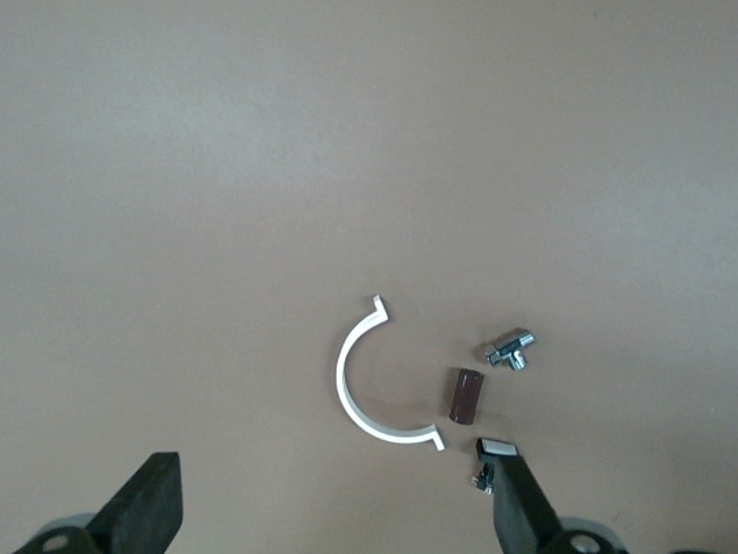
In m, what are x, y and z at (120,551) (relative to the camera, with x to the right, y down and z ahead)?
(-0.054, 0.060, 0.115)

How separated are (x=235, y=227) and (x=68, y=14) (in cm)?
31.0

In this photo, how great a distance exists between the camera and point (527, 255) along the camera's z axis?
62.8 cm

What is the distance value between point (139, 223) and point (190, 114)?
14.3 cm

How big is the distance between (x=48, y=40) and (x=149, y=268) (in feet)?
0.941

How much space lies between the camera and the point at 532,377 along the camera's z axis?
64.3 centimetres

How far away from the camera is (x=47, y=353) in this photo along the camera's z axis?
0.661 metres

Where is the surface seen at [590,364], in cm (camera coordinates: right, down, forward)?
(26.8, 10.7, 64.0)

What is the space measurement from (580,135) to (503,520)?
551mm

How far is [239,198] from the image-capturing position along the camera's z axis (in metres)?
0.632

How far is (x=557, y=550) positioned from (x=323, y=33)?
610 millimetres

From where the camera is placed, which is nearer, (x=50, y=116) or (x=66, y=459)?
(x=50, y=116)

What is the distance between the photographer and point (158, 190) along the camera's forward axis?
0.634 m

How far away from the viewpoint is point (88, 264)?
25.47 inches

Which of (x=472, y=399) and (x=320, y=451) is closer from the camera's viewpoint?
(x=472, y=399)

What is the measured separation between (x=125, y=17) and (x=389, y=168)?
13.80 inches

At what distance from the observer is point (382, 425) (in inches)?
25.84

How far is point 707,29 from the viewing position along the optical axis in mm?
594

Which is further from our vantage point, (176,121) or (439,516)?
(439,516)

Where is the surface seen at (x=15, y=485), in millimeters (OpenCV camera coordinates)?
(-457, 271, 682)

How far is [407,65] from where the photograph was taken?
23.99 inches
